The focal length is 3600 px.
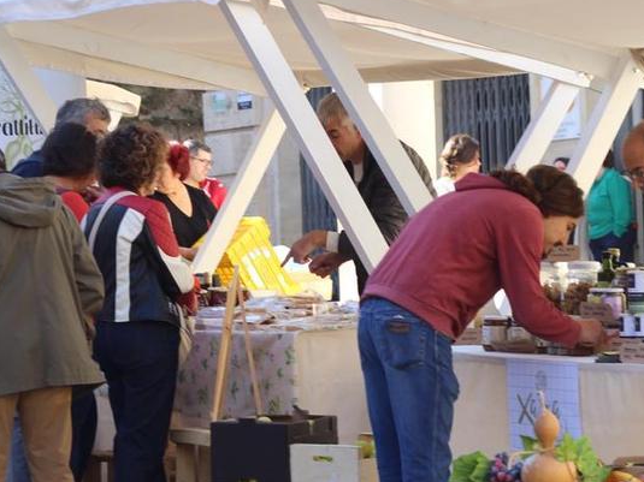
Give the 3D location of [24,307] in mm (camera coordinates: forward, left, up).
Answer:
(12656, 1044, -233)

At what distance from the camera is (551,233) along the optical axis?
11148 mm

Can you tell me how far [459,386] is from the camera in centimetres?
1174

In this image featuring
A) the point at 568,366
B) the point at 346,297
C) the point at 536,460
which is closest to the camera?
the point at 536,460

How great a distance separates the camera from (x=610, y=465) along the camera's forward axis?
10.2 meters

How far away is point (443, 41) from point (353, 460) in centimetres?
462

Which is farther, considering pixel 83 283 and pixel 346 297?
pixel 346 297

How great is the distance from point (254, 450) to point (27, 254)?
3.67ft

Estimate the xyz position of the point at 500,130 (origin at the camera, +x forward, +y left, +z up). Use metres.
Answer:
(28.97, -1.44, 0.89)

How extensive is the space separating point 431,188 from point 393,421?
4473 millimetres

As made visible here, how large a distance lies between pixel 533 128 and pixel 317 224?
54.1 ft

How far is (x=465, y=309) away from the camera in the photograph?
10942mm

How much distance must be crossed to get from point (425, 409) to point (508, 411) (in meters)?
1.48

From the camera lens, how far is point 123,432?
13.9 meters

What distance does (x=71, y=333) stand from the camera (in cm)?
1278

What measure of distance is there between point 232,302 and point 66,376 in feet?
4.57

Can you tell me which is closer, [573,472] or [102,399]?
[573,472]

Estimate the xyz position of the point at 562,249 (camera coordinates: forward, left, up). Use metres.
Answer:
(13.23, -0.89, -0.03)

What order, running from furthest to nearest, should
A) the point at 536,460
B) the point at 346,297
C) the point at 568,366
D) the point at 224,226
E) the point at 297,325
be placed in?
1. the point at 346,297
2. the point at 224,226
3. the point at 297,325
4. the point at 568,366
5. the point at 536,460

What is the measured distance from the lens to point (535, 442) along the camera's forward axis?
32.0 feet

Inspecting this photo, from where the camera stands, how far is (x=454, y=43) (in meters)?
16.8

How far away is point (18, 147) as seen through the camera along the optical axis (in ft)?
67.3

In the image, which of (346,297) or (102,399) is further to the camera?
(346,297)
